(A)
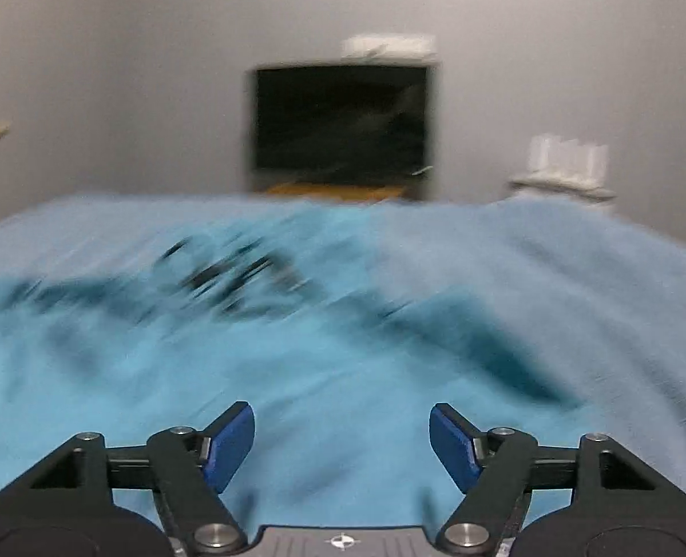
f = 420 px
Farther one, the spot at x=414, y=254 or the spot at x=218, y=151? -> the spot at x=218, y=151
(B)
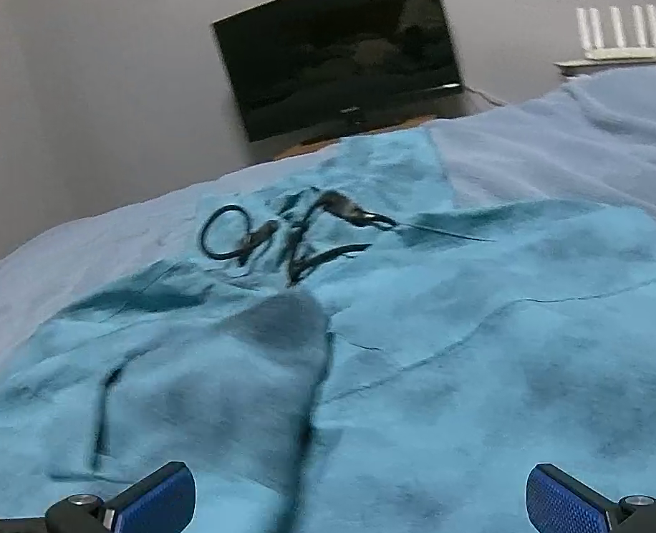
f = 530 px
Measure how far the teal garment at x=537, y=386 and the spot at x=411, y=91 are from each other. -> approx. 1.66 m
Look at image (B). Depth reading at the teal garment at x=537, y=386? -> approx. 0.25 m
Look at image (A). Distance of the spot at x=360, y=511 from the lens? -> approx. 0.20 m
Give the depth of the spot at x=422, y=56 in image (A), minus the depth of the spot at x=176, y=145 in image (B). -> -0.52 m
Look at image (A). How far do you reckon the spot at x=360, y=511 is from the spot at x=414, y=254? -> approx. 0.43 m
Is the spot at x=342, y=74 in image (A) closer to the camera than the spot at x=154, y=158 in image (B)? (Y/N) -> Y
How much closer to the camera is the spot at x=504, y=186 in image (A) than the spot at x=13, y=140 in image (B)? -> 0.43 m
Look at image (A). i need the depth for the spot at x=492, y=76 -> approx. 1.66 m
